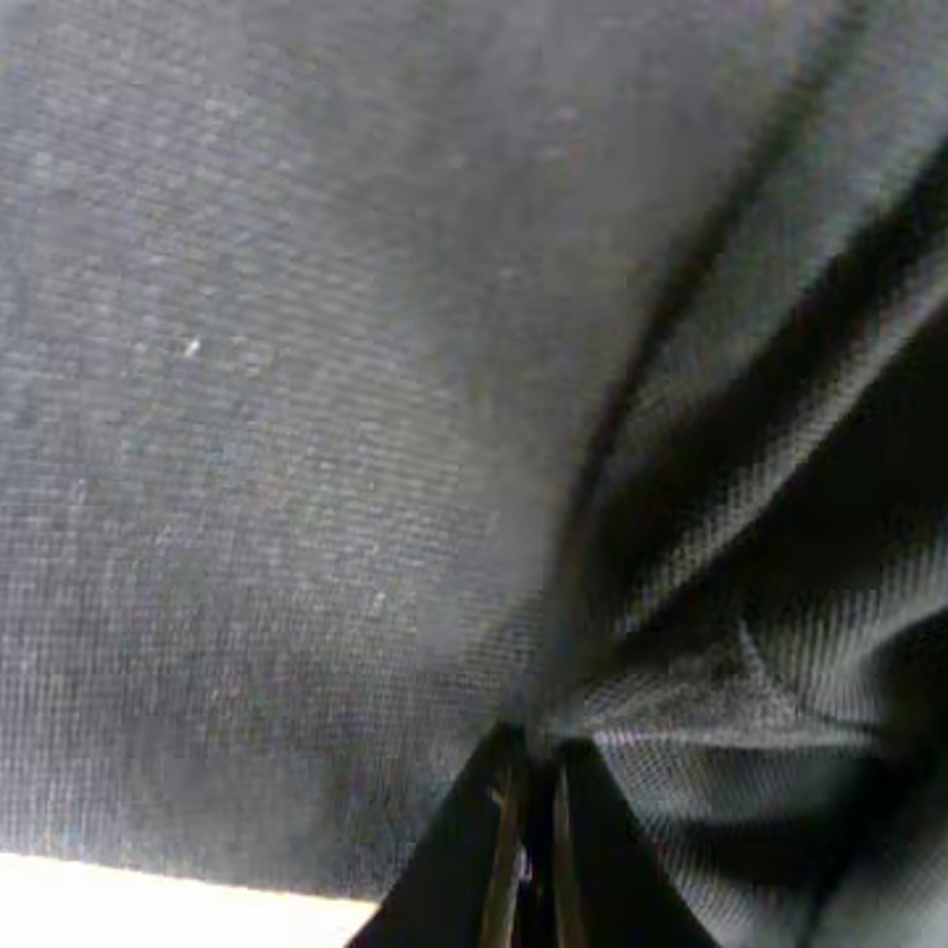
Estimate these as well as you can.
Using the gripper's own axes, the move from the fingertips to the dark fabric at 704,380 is 1.9 cm right, 4.0 cm up and 1.9 cm forward.
